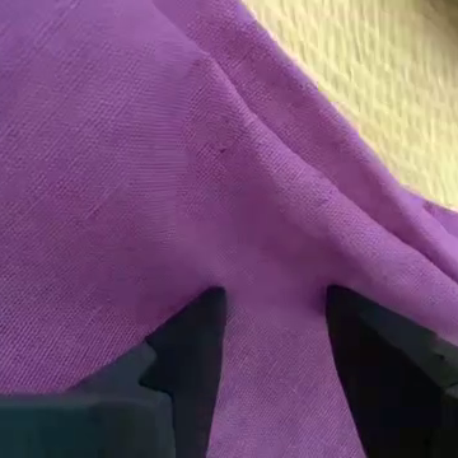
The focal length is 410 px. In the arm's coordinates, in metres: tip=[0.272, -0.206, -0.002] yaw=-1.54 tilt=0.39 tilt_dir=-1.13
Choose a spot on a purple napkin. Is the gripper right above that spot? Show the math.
Purple napkin: pixel (269, 274)
Going straight down, the gripper lands at: (269, 299)
Gap right in the image ~ -0.001 m
Gap up in the image ~ 0.007 m
Image right, in the arm's axes = (cos(yaw), sin(yaw)) = (cos(-1.54), sin(-1.54)) = (0.031, -1.000)
Image up, in the arm's axes = (-sin(yaw), cos(yaw)) = (1.000, 0.031)
Move = gap right * image right + gap up * image up = -0.001 * (0.031, -1.000) + 0.007 * (1.000, 0.031) = (0.007, 0.001) m
Target = tip + move = (0.272, -0.206) + (0.007, 0.001) = (0.279, -0.205) m
Length of the move = sqrt(0.007**2 + 0.001**2) = 0.007 m
Lined up (within 0.02 m)? 0.007 < 0.02, so yes
